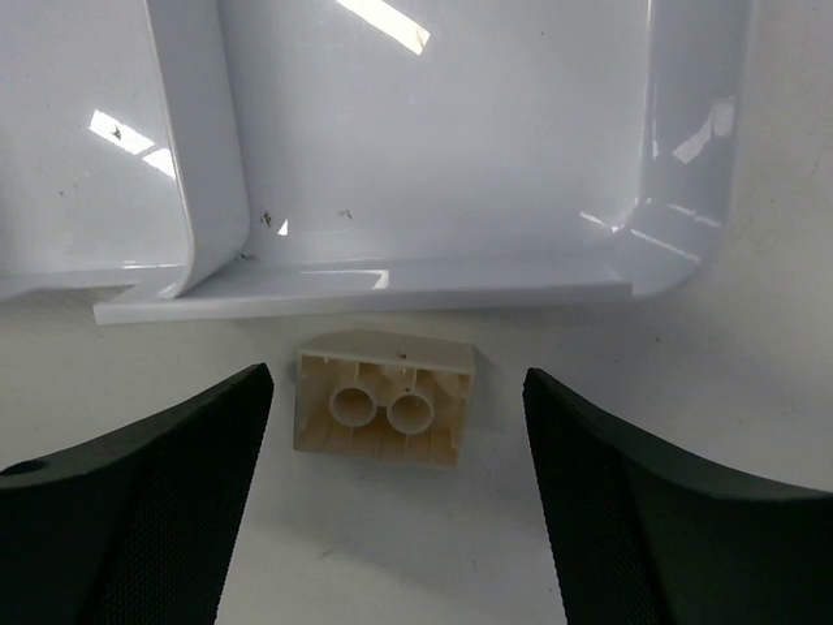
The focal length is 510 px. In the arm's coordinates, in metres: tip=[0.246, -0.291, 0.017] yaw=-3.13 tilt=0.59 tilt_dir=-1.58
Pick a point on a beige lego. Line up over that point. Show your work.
Beige lego: pixel (383, 396)
Where the gripper would land: (394, 376)
Gap right in the image ≈ -0.003 m
Gap up in the image ≈ -0.002 m
Image right, in the arm's axes = (cos(yaw), sin(yaw)) = (cos(-3.13), sin(-3.13)) = (-1.000, -0.012)
Image up, in the arm's axes = (-sin(yaw), cos(yaw)) = (0.012, -1.000)
Move = gap right × image right + gap up × image up = -0.003 × (-1.000, -0.012) + (-0.002) × (0.012, -1.000) = (0.003, 0.002) m
Target = tip + move = (0.246, -0.291) + (0.003, 0.002) = (0.249, -0.289) m
Length of the move = √(0.003² + 0.002²) = 0.004 m
Already lined up (within 0.02 m)? 0.004 < 0.02, so yes
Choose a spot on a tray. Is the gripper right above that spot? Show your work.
Tray: pixel (466, 152)
Where the gripper would land: (394, 376)
Gap right in the image ≈ 0.019 m
Gap up in the image ≈ 0.063 m
Image right, in the arm's axes = (cos(yaw), sin(yaw)) = (cos(-3.13), sin(-3.13)) = (-1.000, -0.012)
Image up, in the arm's axes = (-sin(yaw), cos(yaw)) = (0.012, -1.000)
Move = gap right × image right + gap up × image up = 0.019 × (-1.000, -0.012) + 0.063 × (0.012, -1.000) = (-0.018, -0.063) m
Target = tip + move = (0.246, -0.291) + (-0.018, -0.063) = (0.228, -0.354) m
Length of the move = √((-0.018)² + (-0.063)²) = 0.066 m
Lined up (within 0.02 m)? 0.066 ≥ 0.02, so no
